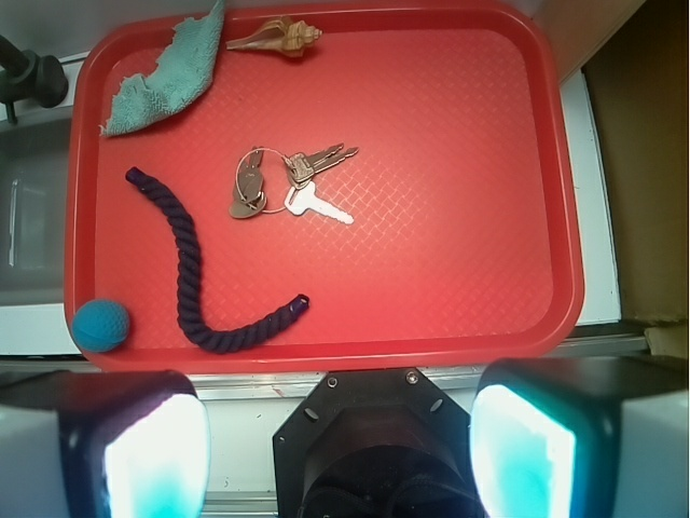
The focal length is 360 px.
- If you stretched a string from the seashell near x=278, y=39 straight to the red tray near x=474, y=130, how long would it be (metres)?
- 0.175 metres
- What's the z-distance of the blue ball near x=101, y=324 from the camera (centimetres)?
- 25.4 centimetres
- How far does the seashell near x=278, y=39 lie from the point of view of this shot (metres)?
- 0.279 metres
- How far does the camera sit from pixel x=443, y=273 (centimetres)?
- 27.6 centimetres
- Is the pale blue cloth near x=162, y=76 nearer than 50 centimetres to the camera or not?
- Yes
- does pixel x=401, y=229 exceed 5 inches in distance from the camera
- Yes
